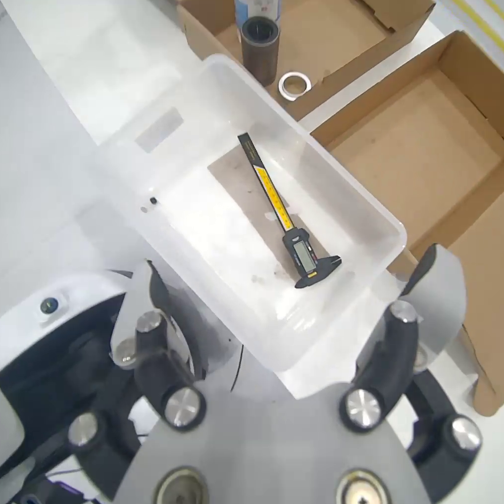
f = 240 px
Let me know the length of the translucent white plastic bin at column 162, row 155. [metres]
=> ~0.294 m
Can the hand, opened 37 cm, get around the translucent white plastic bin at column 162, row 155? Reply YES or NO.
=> YES
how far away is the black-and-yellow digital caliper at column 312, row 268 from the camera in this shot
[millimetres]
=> ~312 mm
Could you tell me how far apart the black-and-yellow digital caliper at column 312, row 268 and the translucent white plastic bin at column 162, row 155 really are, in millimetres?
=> ~247 mm
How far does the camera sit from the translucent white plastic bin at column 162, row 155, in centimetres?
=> ~30.8 cm
